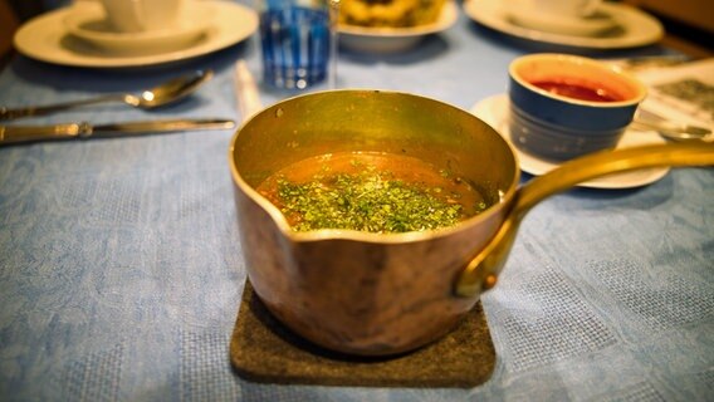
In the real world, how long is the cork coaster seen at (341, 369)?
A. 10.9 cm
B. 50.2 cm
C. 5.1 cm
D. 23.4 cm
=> A
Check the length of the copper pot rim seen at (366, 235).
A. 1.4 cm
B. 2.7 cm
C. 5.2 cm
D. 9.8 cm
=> D
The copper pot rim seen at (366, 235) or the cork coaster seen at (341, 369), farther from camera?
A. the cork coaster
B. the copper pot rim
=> A
